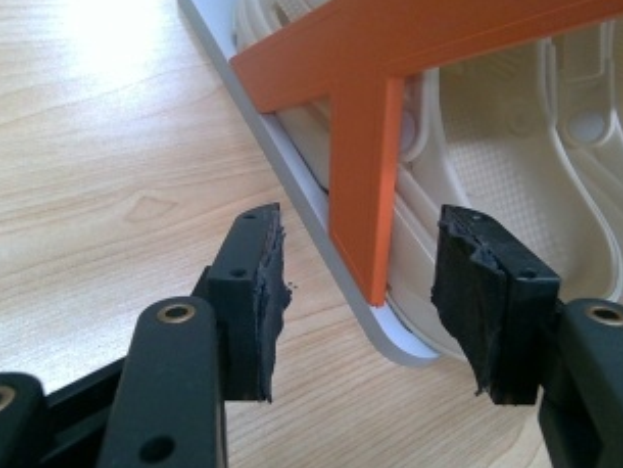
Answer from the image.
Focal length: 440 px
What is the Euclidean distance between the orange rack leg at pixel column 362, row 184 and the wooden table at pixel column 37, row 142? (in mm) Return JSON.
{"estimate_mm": 135}

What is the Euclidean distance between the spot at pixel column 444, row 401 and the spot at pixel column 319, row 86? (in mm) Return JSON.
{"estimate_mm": 139}

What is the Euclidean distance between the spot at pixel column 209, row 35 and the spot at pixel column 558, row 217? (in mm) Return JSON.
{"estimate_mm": 196}

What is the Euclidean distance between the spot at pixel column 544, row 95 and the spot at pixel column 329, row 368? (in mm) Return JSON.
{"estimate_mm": 150}

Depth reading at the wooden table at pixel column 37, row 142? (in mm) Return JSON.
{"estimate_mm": 184}

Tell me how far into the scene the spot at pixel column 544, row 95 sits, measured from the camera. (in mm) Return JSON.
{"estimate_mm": 193}

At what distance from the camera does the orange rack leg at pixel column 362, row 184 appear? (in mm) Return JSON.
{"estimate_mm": 164}

